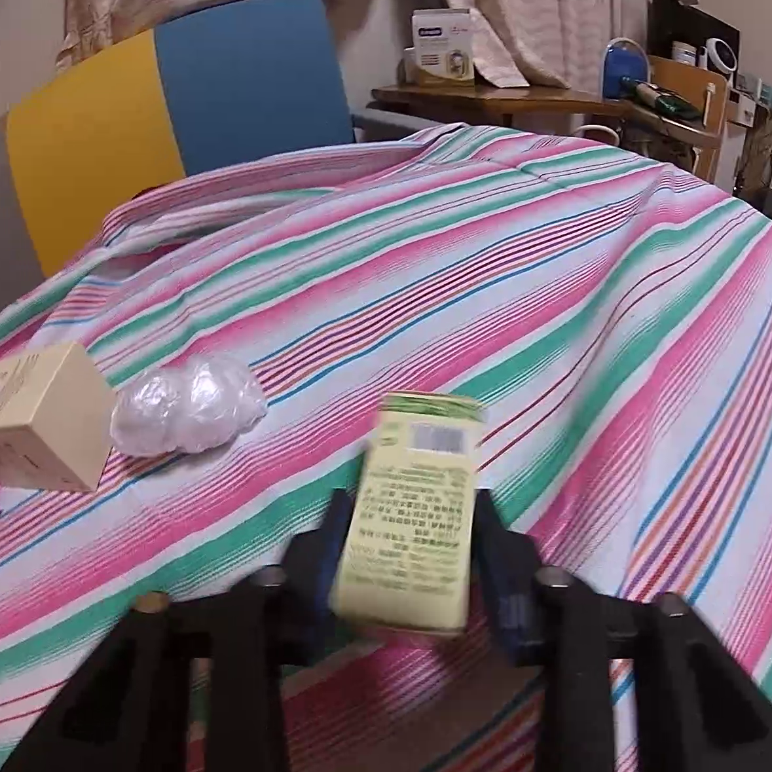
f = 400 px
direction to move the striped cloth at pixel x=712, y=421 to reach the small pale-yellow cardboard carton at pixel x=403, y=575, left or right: left
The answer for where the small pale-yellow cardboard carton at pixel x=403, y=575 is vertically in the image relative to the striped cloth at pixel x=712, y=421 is down.
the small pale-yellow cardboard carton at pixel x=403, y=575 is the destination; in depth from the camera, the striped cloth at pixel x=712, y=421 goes closer
